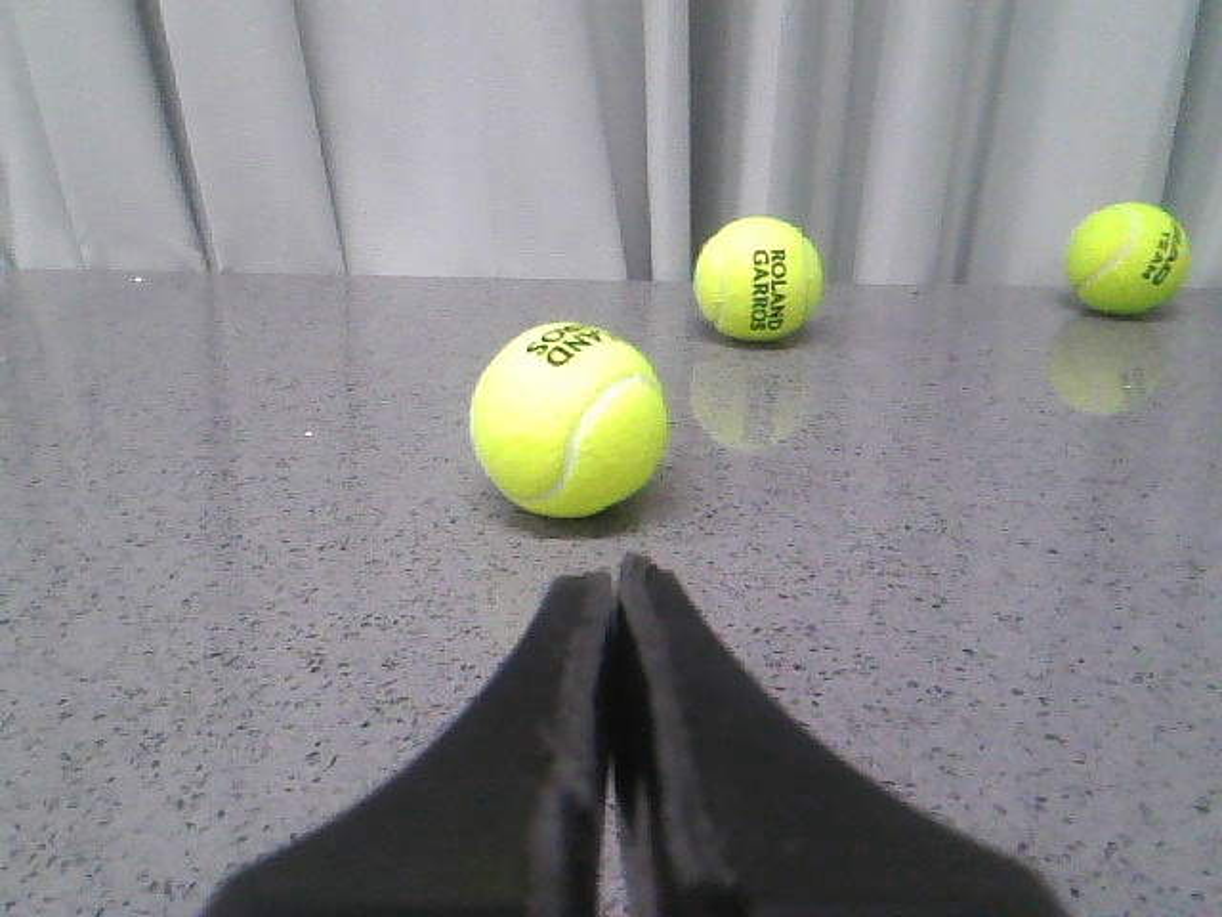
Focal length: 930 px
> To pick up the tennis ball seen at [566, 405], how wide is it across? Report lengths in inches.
2.6 inches
